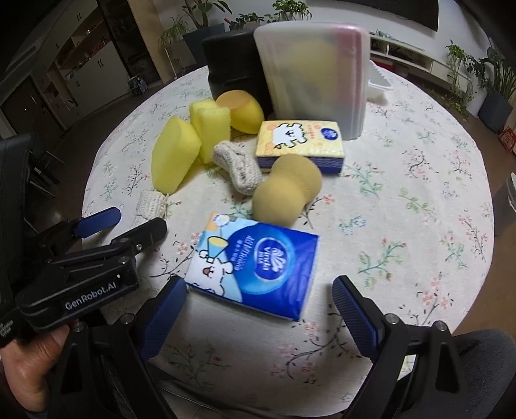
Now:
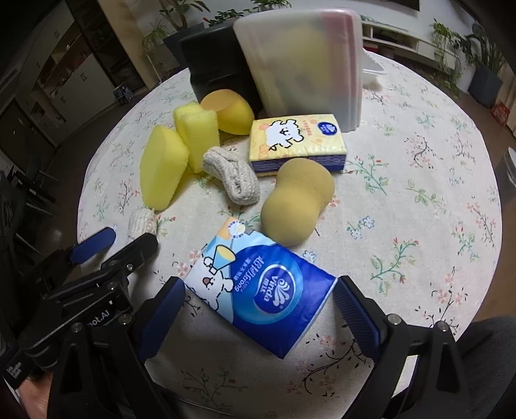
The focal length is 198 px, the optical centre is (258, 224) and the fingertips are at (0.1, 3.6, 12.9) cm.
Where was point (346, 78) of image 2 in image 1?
[352, 90]
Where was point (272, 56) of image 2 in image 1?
[286, 64]
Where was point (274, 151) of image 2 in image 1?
[279, 149]
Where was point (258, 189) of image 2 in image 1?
[261, 182]
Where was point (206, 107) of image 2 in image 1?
[221, 104]
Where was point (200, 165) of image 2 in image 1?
[210, 155]
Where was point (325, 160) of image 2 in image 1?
[325, 161]
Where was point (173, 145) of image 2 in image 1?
[187, 135]
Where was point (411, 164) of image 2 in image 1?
[406, 174]
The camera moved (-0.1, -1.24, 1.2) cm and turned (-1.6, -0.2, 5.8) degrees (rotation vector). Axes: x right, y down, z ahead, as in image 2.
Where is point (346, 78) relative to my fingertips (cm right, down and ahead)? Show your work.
Match in image 1: (352, 90)
Lens distortion: too large to triangulate
Depth by eye ≈ 11.6 cm
Right of the camera ≈ 7.1 cm
Down from the camera ≈ -11.9 cm
Offset = (right, down, depth) - fingertips = (7.1, -11.9, 11.6) - (0.1, 3.6, 12.9) = (7.0, -15.5, -1.3) cm
Between the fingers? no
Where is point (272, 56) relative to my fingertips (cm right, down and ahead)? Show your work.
Match in image 1: (286, 64)
Lens distortion: too large to triangulate
Depth by eye ≈ 11.5 cm
Right of the camera ≈ 1.1 cm
Down from the camera ≈ -13.3 cm
Offset = (right, down, depth) - fingertips = (1.1, -13.3, 11.5) - (0.1, 3.6, 12.9) = (1.0, -16.9, -1.4) cm
Between the fingers? no
